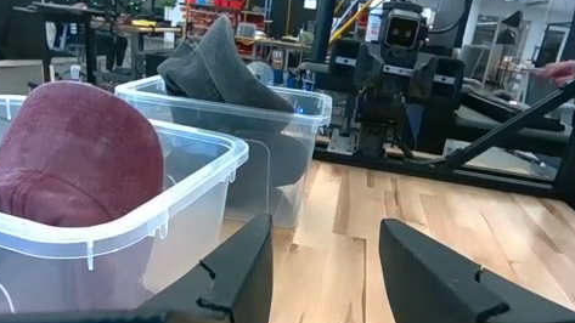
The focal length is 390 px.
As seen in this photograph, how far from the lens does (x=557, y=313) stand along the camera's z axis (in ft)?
0.20

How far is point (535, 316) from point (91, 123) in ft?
1.06

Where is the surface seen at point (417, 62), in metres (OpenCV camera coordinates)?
(0.193, -0.147, 0.581)

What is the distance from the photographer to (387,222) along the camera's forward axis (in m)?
0.10

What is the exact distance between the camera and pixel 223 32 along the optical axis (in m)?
0.47

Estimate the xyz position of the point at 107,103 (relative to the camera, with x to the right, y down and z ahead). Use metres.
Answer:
(-0.145, -0.047, 0.320)

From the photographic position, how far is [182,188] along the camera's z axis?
23.0cm

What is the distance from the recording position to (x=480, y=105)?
1165 mm

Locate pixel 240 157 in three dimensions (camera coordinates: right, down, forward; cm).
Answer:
(-3.6, -0.3, 29.8)

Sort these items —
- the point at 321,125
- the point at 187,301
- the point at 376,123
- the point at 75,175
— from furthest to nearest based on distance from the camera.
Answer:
the point at 376,123, the point at 321,125, the point at 75,175, the point at 187,301

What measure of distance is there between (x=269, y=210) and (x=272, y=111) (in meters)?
0.13

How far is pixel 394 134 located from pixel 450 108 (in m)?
0.44

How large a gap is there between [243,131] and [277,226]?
0.13m

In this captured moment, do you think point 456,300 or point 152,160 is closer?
point 456,300

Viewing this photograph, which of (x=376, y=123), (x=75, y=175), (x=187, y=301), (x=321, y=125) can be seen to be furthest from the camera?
(x=376, y=123)

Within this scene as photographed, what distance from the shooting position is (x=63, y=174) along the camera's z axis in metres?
0.29

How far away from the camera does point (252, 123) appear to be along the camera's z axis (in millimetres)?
482

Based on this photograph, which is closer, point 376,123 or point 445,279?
point 445,279

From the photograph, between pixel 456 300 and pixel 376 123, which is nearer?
pixel 456 300

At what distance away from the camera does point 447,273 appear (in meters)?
0.07

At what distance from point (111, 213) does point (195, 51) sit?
0.891ft

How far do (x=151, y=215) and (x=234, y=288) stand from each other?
0.15 metres

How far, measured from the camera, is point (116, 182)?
1.016 ft
